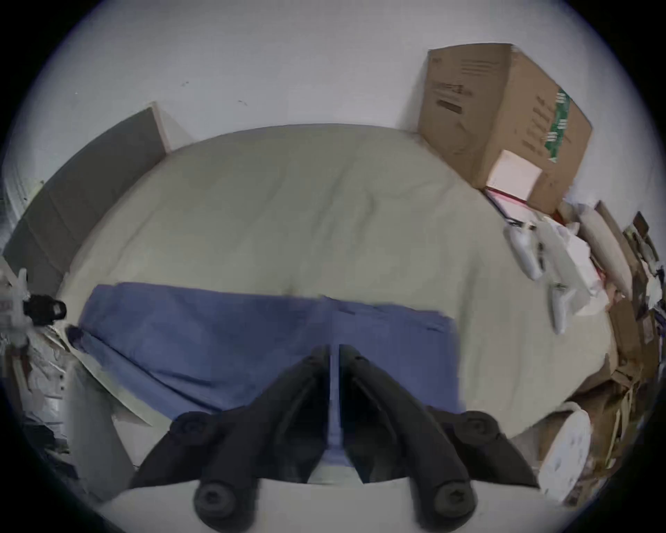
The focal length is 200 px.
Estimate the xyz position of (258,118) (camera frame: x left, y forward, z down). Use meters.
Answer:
(0.390, 0.794, -0.777)

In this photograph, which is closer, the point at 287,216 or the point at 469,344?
the point at 469,344

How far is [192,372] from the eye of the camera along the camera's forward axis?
17.5cm

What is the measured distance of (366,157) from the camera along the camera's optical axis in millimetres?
524

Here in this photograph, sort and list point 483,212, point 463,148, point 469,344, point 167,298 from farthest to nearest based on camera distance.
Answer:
point 463,148, point 483,212, point 167,298, point 469,344

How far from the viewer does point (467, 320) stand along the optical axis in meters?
0.222

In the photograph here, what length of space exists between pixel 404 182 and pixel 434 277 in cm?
28.5

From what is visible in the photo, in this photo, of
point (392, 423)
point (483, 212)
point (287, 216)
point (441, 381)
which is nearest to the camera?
point (392, 423)

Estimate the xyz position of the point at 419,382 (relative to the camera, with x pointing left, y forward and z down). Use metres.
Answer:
(-0.094, 0.177, 0.125)

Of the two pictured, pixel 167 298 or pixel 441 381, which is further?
pixel 167 298

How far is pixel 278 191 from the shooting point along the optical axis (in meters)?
0.396

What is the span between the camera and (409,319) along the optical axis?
0.226 m

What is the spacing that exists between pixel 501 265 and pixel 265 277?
16.34 inches

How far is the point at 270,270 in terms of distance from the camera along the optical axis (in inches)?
10.60

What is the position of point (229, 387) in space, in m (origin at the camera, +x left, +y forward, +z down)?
(0.114, 0.171, 0.131)

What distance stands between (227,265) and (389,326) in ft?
0.804

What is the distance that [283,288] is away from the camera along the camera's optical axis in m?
0.252

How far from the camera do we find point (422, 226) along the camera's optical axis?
33.3 cm

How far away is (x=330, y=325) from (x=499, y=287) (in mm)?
289

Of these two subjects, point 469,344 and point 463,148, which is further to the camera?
point 463,148

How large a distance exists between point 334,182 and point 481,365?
436mm

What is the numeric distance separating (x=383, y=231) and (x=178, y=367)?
0.365 meters

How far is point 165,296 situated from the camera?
238 millimetres
